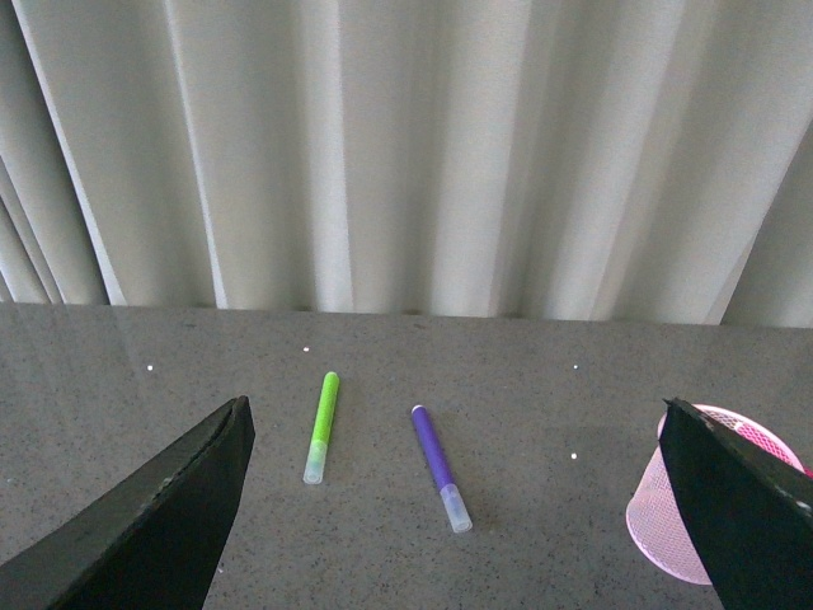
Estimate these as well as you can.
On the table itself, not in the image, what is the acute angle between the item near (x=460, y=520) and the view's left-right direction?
Around 75°

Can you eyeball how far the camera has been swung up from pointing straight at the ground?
Around 58°

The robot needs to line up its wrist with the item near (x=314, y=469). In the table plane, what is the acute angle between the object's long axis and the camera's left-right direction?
Around 89°

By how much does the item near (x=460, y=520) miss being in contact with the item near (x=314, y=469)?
Around 76 millimeters

